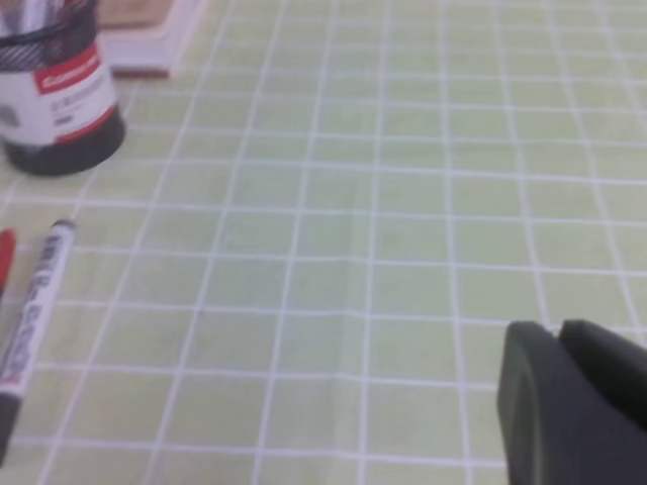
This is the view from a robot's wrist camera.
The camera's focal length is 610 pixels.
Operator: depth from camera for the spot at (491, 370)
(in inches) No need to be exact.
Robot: 12 inches
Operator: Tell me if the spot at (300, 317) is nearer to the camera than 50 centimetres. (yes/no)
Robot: yes
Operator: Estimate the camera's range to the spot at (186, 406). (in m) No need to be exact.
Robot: 0.30 metres
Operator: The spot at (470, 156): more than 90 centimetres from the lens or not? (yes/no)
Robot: no
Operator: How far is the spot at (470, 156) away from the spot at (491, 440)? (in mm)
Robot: 206 millimetres
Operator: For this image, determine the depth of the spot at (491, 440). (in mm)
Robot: 282 millimetres
